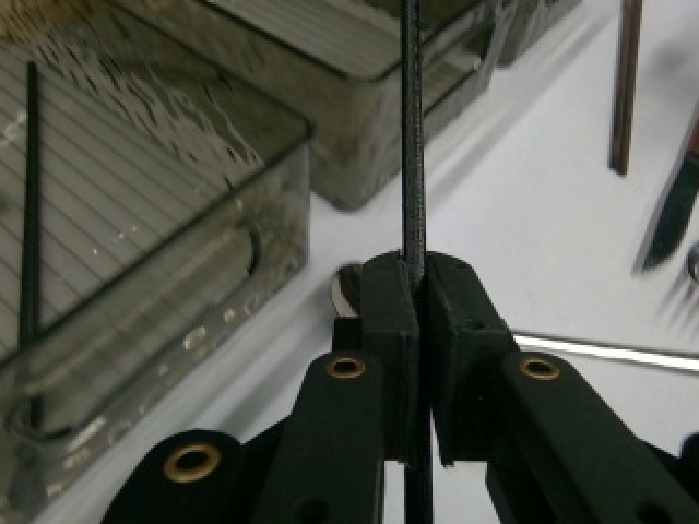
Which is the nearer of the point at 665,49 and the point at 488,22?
the point at 488,22

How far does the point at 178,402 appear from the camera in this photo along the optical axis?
7.23 inches

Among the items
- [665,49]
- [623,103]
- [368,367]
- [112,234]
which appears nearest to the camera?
[368,367]

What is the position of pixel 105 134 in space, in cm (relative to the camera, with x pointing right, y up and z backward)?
(-12.9, 6.8, -25.6)

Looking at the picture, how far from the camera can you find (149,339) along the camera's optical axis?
150 mm

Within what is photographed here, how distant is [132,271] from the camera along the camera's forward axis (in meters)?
0.126

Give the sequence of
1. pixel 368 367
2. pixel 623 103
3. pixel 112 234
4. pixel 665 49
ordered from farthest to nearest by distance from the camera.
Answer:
pixel 665 49, pixel 623 103, pixel 112 234, pixel 368 367

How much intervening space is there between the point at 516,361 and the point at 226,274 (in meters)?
0.117

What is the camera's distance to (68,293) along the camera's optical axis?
204 millimetres

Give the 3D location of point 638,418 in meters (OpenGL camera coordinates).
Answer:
(0.121, -0.065, -0.191)

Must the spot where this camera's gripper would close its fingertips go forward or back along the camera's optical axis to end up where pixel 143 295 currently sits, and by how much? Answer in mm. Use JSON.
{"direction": "forward", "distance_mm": 21}

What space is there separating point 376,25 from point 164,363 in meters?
0.276

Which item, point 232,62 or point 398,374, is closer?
point 398,374

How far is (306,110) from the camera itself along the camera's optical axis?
20.2 centimetres

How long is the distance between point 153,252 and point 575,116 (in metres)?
0.276

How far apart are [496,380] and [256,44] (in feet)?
0.568

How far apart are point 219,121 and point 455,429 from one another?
16.5 cm

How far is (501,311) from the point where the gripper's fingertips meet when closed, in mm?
117

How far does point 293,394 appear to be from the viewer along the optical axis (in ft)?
0.618

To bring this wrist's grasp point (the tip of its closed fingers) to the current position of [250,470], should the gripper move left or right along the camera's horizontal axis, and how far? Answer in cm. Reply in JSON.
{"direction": "left", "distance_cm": 2.7}

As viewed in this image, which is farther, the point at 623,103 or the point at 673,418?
the point at 623,103

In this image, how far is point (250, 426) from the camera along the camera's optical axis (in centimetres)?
18.0

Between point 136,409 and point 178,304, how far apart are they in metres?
0.048

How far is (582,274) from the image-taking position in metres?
0.229

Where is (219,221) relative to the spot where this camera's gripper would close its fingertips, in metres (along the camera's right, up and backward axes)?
(-0.054, 0.019, -0.031)

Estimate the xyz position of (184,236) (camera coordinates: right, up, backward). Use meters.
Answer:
(-0.046, 0.007, -0.135)

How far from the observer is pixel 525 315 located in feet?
0.703
